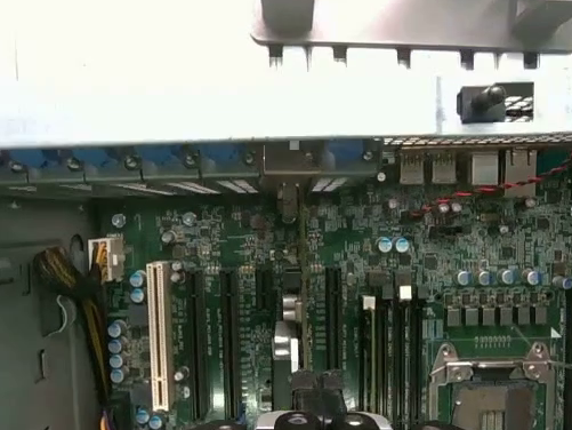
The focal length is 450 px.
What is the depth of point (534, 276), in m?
0.26
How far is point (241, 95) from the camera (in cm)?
11.2
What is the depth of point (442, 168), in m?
0.25
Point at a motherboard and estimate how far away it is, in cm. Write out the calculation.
Pixel: (427, 287)
Endpoints: (106, 300), (570, 306)
Apparent span = √((570 − 106)² + (306 − 300)²) = 464 px
Physical span ≈ 27.8 cm
Depth = focal length × physical span ÷ apparent span = 450 × 27.8 ÷ 464 = 27.0 cm
